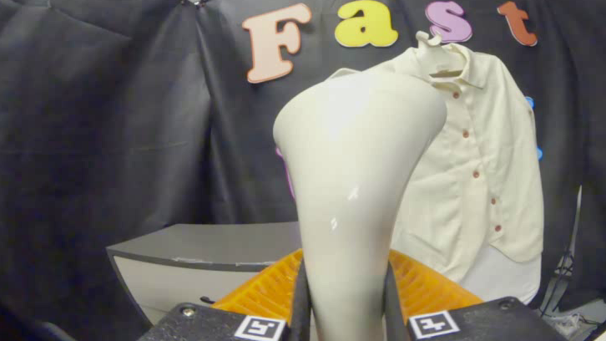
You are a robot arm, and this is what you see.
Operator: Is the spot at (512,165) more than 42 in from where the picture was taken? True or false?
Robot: False
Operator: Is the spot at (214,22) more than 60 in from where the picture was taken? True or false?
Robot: False
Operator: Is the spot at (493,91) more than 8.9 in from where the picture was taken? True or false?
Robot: True
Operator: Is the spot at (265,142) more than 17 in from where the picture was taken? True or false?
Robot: True
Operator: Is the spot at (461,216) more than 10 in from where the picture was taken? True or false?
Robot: True
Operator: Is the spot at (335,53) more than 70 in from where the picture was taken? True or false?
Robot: False
